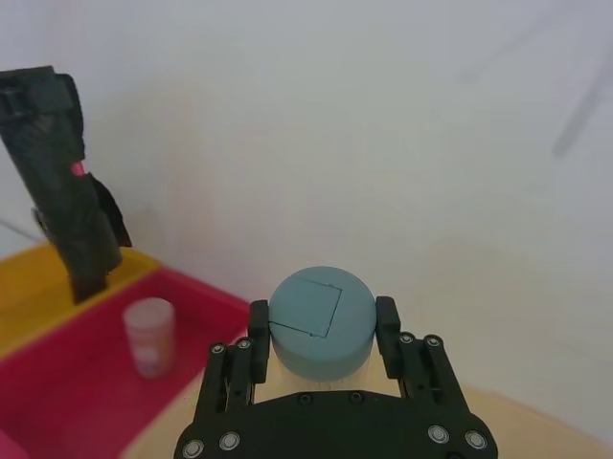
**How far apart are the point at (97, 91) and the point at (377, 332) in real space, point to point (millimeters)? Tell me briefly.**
The real-world distance between the point at (97, 91) and the point at (377, 332) is approximately 459 mm.

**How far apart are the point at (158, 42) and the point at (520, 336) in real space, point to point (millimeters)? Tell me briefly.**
The real-world distance between the point at (158, 42) and the point at (520, 336) is approximately 442 mm.

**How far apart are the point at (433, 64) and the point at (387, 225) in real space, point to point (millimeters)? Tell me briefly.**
The real-world distance between the point at (433, 64) and the point at (387, 225) is approximately 136 mm.

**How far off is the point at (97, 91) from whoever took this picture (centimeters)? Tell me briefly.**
The camera is separated from the point at (97, 91) by 45.1 cm.

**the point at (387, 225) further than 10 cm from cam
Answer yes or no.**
Yes

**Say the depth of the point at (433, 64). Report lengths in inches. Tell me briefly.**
The point at (433, 64) is at a depth of 10.5 in.

